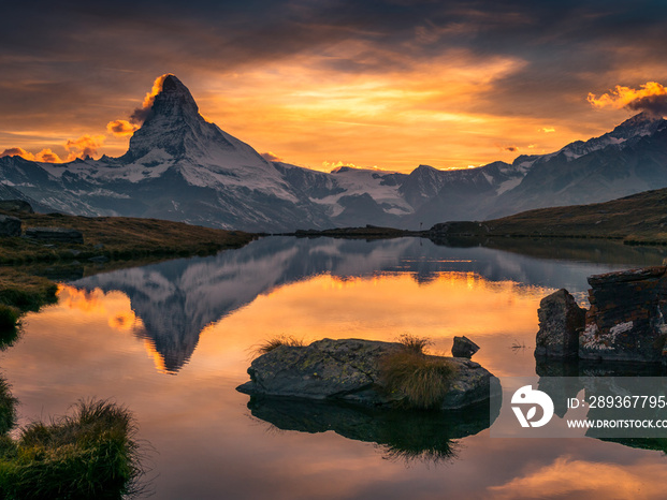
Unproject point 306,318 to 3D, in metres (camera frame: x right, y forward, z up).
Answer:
(-2.13, 43.15, -5.40)

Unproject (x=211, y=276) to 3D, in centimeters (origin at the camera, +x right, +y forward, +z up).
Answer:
(-1730, 7672, -374)

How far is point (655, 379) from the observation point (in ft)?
85.9

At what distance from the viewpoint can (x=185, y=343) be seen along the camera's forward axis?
110ft

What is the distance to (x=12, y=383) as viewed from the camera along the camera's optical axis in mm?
24071

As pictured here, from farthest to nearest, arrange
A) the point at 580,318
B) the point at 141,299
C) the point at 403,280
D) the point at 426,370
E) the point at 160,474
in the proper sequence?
the point at 403,280
the point at 141,299
the point at 580,318
the point at 426,370
the point at 160,474

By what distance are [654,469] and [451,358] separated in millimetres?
9620

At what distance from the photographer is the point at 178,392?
77.0 ft

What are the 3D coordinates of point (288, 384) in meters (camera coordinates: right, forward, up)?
(-1.99, 23.94, -5.93)

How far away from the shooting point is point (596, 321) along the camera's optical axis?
3111cm

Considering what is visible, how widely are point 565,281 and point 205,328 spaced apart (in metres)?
43.7

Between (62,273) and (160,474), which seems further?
(62,273)

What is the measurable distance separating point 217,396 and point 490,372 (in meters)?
13.0

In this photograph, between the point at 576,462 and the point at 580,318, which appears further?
the point at 580,318

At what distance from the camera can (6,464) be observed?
13579 mm

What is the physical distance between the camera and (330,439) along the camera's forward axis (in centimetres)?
1888

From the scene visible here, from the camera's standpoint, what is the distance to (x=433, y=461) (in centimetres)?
1721

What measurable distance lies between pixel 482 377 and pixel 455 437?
15.6 ft

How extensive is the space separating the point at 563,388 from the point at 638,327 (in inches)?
301

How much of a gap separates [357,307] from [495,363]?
2040 centimetres

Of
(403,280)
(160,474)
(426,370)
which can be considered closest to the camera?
(160,474)

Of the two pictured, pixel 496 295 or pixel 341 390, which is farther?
pixel 496 295

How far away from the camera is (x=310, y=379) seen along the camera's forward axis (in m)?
23.9
